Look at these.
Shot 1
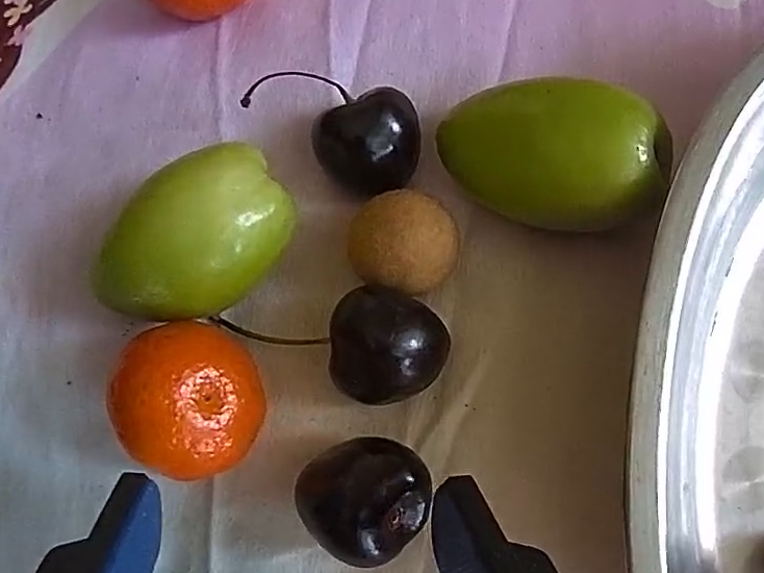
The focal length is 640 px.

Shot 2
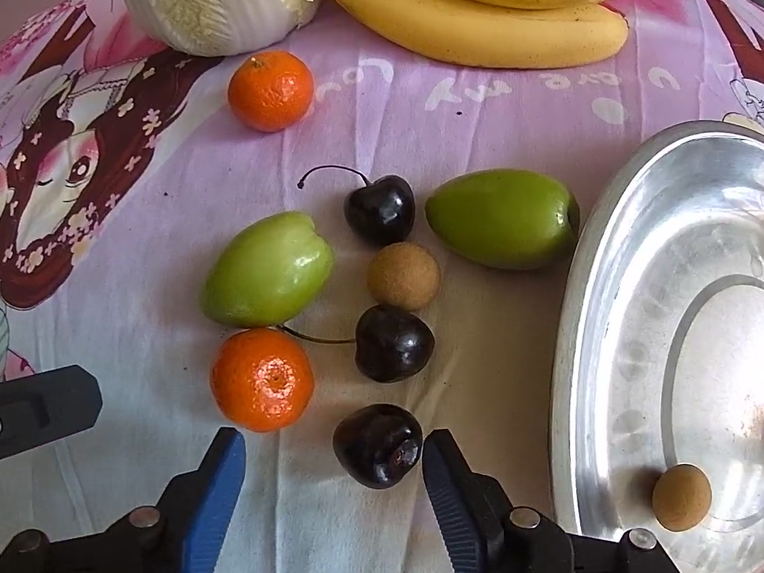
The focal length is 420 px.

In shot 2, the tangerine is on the left.
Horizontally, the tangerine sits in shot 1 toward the left.
